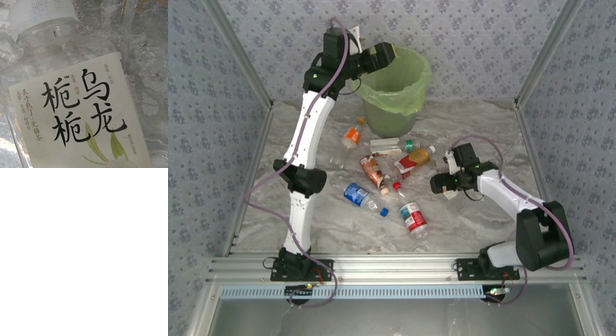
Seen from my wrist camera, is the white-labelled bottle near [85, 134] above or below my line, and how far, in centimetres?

Jog 0.5 centimeters up.

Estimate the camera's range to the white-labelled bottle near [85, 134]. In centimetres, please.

Close to 9.8 centimeters.

